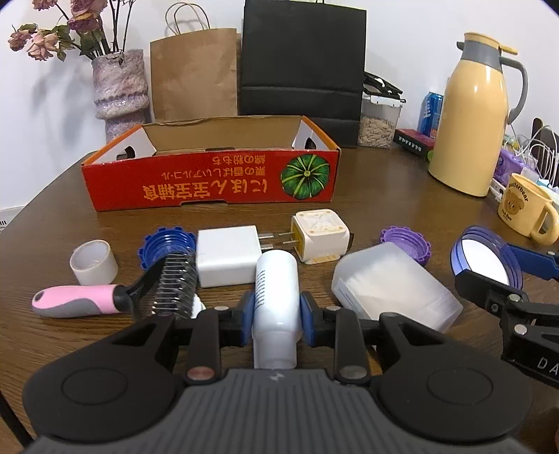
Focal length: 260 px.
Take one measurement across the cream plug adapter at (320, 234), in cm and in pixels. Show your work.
True size ≈ 5.0 cm
Endpoints: (317, 209), (324, 262)
Apparent size = √((324 - 317)² + (262 - 209)²) = 53 px
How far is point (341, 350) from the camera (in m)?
0.07
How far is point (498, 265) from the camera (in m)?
0.15
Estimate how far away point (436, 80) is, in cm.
55.2
